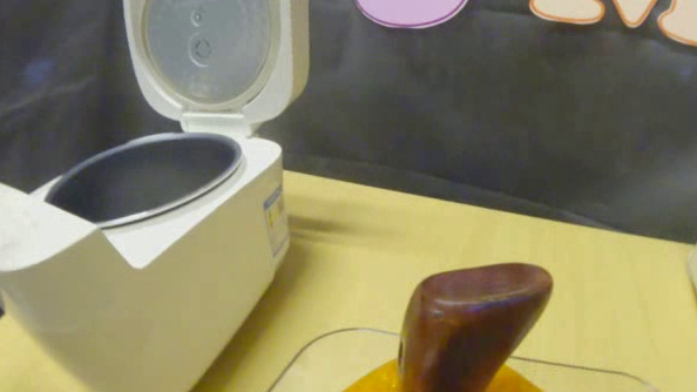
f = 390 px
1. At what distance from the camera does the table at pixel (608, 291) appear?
34.1 cm
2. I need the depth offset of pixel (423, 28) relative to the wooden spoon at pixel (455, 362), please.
52.1 cm
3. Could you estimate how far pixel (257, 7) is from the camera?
29.9 cm
